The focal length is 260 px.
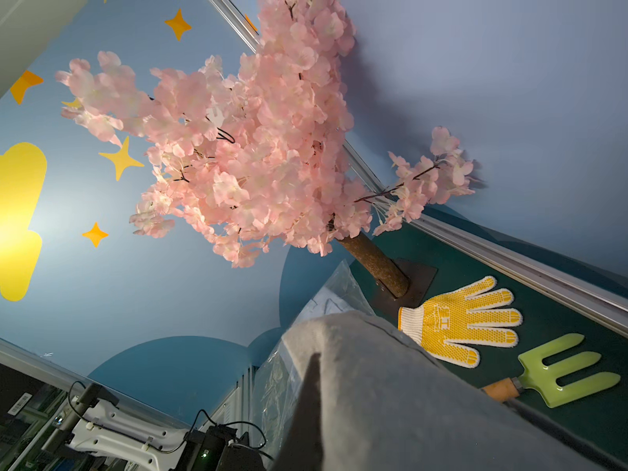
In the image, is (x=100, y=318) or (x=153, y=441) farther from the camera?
(x=100, y=318)

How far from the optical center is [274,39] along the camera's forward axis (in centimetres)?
35.0

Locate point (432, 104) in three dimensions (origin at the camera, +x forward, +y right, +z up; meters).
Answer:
(0.355, 0.164, 0.170)

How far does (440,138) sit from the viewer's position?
1.244ft

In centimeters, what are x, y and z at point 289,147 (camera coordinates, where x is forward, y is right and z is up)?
(36.0, -3.3, 11.3)

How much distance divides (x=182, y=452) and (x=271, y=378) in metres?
0.375

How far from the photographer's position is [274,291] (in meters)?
0.936

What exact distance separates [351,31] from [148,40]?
59.3cm

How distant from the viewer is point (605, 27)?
6.52 inches

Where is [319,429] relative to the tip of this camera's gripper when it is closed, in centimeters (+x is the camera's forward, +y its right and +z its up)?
(-3.1, -0.2, 0.3)

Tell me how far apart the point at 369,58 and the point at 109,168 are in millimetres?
715

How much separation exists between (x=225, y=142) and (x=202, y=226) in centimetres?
13.2

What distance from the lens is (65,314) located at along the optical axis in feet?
2.583

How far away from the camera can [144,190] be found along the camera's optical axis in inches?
29.69

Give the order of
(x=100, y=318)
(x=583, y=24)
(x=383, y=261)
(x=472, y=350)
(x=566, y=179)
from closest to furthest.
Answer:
(x=583, y=24) → (x=566, y=179) → (x=472, y=350) → (x=383, y=261) → (x=100, y=318)

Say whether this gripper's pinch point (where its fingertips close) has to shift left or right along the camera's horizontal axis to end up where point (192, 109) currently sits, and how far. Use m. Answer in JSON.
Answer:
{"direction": "left", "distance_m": 0.153}

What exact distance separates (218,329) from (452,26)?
37.72 inches

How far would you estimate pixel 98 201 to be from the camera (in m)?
0.729

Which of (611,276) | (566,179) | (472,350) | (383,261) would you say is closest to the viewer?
(566,179)

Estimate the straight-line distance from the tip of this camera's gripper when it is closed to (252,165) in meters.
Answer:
0.250

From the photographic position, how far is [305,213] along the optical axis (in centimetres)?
37.7

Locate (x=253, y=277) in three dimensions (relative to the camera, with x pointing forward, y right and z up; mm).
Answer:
(906, -204, -129)

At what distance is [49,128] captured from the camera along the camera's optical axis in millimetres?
657

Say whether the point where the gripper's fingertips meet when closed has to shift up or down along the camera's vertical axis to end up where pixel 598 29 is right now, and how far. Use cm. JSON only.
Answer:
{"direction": "up", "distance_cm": 17.9}

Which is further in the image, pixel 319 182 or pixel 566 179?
pixel 319 182

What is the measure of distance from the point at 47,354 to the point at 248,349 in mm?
567

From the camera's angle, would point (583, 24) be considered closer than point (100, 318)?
Yes
